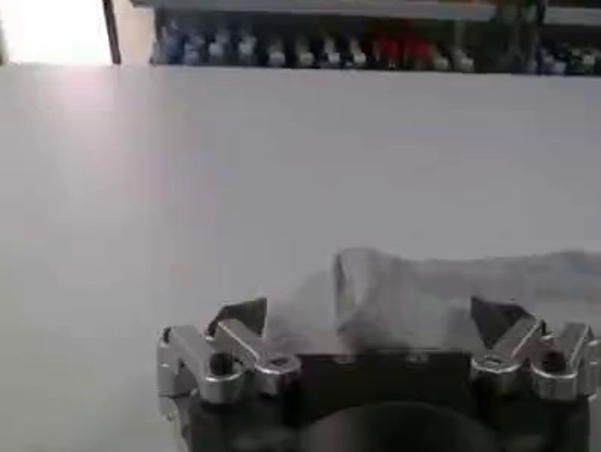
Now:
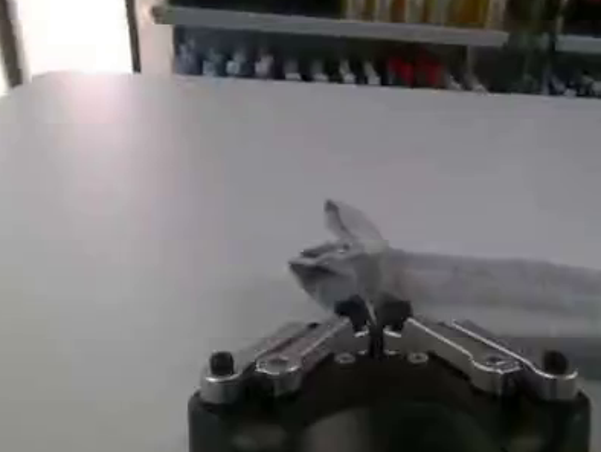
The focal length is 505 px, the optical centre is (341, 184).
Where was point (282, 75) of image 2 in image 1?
[267, 56]
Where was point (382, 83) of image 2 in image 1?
[368, 61]
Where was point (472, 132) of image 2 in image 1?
[448, 115]
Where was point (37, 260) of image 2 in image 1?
out of view
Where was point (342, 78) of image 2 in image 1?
[327, 57]
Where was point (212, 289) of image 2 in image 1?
[161, 299]
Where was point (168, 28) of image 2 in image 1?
[147, 11]
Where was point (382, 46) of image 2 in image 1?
[367, 23]
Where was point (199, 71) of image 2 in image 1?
[180, 53]
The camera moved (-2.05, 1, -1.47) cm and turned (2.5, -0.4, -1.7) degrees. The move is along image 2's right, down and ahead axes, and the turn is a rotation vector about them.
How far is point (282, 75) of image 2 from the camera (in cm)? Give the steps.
Match in image 1: (267, 56)
Lens distortion: small
With the camera's turn undone = (267, 56) rotated by (-2.5, 0.4, 1.7) degrees = (275, 77)
Parallax in x = 275 - 282 = -7 px, too small to triangulate
Estimated depth ~ 137.3 cm
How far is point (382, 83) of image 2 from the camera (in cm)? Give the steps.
Match in image 1: (368, 61)
Lens distortion: small
With the camera's turn undone = (368, 61) rotated by (-2.5, 0.4, 1.7) degrees = (375, 85)
Parallax in x = 375 - 382 = -7 px, too small to triangulate
Estimated depth ~ 137.1 cm
